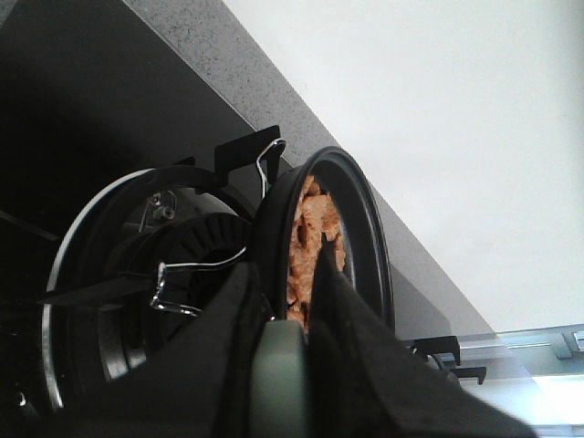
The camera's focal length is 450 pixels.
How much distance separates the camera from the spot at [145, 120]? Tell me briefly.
About 27.3 cm from the camera.
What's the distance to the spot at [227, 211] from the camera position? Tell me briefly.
I'd say 29.7 cm.
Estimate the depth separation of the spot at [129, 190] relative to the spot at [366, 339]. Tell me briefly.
About 14.3 cm.
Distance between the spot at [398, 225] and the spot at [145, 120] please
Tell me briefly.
It's about 45.9 cm.
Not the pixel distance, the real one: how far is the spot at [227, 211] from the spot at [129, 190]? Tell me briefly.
Close to 8.3 cm.
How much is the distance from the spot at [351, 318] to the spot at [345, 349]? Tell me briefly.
roughly 0.8 cm
